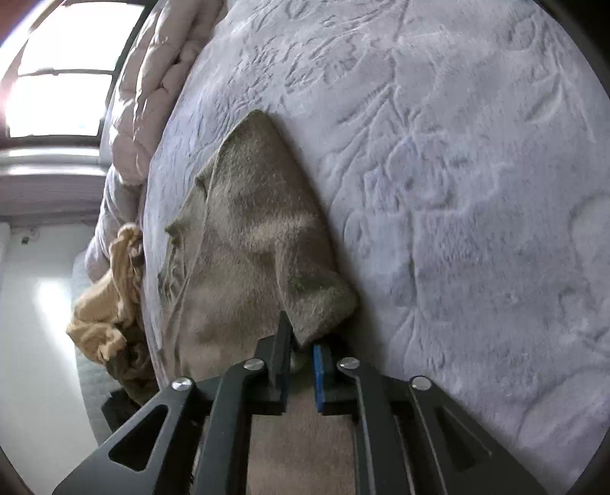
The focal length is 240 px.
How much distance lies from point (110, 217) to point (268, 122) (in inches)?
36.08

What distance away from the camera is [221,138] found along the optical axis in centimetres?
19.7

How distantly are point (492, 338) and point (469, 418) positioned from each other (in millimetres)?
27

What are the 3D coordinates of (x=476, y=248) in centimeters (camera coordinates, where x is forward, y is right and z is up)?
(5.9, 5.6, 0.3)

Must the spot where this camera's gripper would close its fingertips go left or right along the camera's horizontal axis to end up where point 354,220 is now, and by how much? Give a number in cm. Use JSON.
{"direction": "right", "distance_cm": 2.2}

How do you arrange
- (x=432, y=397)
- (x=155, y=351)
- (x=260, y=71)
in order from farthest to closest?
(x=155, y=351) → (x=260, y=71) → (x=432, y=397)

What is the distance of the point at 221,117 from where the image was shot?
0.20 metres

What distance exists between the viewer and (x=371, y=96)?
0.08 m

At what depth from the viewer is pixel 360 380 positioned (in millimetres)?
69

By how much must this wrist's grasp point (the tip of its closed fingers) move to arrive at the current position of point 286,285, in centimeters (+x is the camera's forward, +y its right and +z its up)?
(-1.7, -0.8, 2.4)

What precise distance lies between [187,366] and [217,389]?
0.25 meters

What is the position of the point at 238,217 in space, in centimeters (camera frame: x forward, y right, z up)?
(14.9, -4.1, 2.7)

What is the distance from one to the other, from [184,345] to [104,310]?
657 millimetres

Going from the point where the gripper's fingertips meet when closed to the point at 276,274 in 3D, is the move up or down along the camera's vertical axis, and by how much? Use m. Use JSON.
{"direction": "up", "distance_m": 0.028}

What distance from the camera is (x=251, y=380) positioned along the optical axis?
0.238ft

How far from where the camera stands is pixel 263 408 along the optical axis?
0.222ft

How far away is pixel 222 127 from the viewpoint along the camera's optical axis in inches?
7.78

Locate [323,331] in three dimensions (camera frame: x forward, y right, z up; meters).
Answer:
(0.099, 0.010, -0.032)

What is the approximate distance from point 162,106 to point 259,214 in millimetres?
478

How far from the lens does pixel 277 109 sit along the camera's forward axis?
5.33 inches

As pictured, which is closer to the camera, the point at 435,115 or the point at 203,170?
the point at 435,115

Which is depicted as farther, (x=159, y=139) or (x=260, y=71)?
(x=159, y=139)

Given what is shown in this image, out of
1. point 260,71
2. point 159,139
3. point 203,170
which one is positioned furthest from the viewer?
point 159,139

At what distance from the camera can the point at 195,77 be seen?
0.28 metres

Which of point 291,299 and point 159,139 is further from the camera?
point 159,139

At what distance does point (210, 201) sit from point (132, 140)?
2.115 ft

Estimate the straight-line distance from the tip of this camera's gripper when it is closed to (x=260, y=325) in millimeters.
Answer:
32
